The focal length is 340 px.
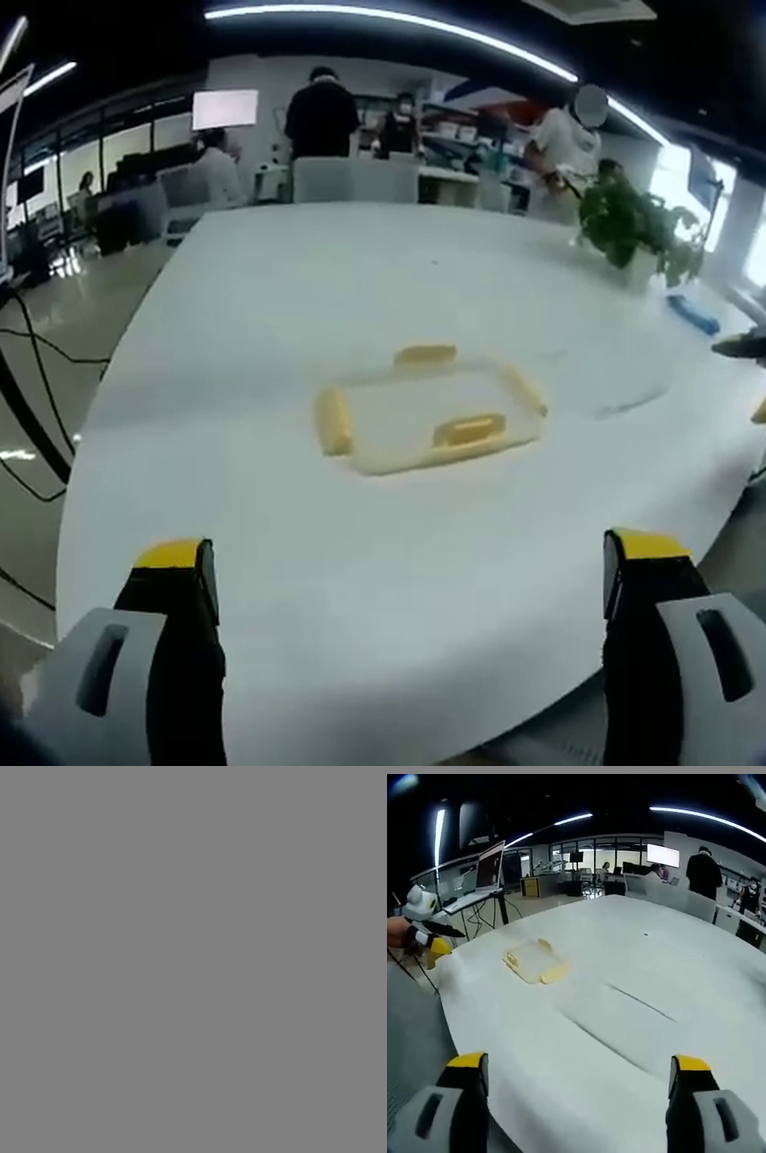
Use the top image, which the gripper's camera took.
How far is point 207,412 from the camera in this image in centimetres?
27.3

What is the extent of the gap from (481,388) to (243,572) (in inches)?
10.39

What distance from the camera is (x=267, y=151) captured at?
3285 millimetres

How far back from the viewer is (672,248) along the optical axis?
0.581m

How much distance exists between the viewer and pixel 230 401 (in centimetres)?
28.6

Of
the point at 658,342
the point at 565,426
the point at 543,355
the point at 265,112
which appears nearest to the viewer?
the point at 565,426

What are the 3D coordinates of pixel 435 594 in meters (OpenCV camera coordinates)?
(0.029, 0.128, 0.175)

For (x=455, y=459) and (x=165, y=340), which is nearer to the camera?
(x=455, y=459)

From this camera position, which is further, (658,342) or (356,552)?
(658,342)

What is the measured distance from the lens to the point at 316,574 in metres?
0.181

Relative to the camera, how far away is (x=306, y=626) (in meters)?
0.154

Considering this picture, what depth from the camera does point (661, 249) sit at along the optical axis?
59.2cm

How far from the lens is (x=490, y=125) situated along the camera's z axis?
3474 millimetres

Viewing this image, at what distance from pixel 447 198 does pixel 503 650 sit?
3.860m

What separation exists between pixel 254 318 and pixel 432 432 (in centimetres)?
26.4

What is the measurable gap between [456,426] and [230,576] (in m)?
0.187

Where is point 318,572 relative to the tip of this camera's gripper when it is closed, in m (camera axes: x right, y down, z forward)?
(-0.049, 0.065, 0.058)

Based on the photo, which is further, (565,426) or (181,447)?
(565,426)

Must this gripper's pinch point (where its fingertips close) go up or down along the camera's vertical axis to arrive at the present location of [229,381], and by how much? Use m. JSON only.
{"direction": "up", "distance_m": 0.051}

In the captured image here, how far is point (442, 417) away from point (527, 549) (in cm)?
13.5

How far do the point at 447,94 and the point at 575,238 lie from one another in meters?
4.765

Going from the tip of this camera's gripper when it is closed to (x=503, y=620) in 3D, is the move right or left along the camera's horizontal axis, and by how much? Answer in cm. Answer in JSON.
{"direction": "right", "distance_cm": 6.3}

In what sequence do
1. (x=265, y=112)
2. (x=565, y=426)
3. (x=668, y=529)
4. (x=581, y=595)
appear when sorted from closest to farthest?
1. (x=581, y=595)
2. (x=668, y=529)
3. (x=565, y=426)
4. (x=265, y=112)

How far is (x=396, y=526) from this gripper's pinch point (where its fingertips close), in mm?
98

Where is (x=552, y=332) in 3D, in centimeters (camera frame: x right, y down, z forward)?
(23.9, -7.2, 43.2)

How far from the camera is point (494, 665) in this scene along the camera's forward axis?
0.450 feet

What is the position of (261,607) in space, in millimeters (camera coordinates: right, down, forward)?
(-75, 132, 159)
